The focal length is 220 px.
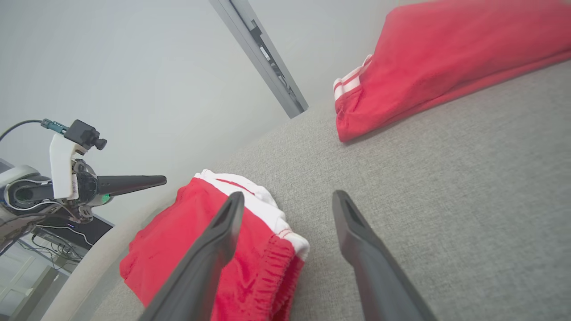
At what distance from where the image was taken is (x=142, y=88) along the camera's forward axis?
0.61 meters

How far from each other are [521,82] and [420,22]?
11.7 centimetres

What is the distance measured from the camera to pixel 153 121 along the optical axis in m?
0.67

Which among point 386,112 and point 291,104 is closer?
point 386,112

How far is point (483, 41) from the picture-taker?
18.1 cm

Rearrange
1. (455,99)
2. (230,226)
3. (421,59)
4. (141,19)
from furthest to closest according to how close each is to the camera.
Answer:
(141,19) → (421,59) → (455,99) → (230,226)

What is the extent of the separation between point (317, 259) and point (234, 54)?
562 millimetres

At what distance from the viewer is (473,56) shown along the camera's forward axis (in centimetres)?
17.4

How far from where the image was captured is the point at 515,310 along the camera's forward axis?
89 millimetres

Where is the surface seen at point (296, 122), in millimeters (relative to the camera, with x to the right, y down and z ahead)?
(20, -58, 358)

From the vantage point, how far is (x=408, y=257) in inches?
4.96

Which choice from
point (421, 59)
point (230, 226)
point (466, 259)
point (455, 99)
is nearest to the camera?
point (230, 226)

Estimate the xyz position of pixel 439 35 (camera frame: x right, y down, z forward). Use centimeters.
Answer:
(15.6, -12.4, 21.5)

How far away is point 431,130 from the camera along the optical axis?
0.590 feet

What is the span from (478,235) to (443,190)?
0.03 meters

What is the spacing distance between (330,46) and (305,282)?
0.57 meters

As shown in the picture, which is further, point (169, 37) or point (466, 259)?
point (169, 37)

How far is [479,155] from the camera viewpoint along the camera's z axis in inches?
5.63

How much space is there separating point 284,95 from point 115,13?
0.46 metres

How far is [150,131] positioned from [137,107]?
83mm

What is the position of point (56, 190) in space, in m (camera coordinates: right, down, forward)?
(-0.275, 0.039, 0.255)

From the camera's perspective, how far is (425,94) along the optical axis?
0.19 m

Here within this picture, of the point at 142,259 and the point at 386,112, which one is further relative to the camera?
the point at 142,259
